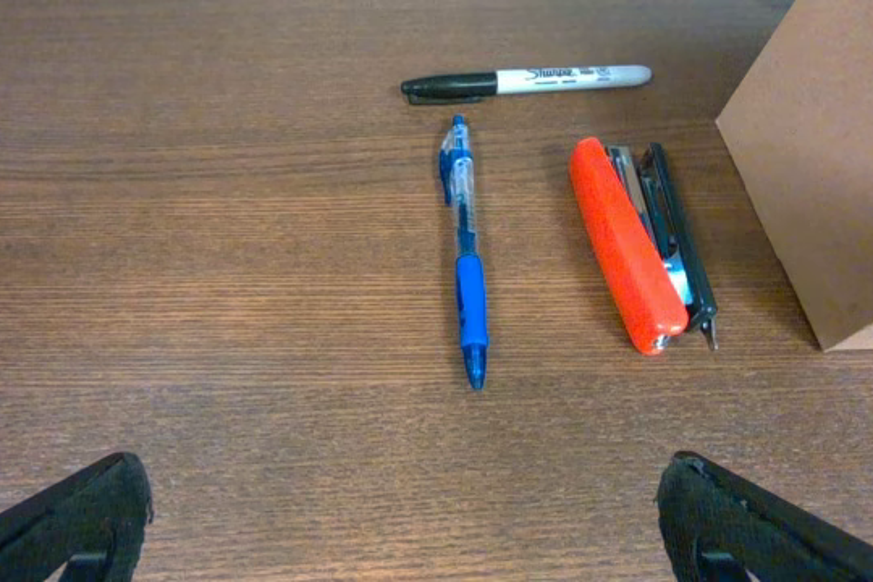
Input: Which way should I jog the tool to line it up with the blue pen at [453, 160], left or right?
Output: right
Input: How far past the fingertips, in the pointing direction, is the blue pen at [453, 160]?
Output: 18.3 cm
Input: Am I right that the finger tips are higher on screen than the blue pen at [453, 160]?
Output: no
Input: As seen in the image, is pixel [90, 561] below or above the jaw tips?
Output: below
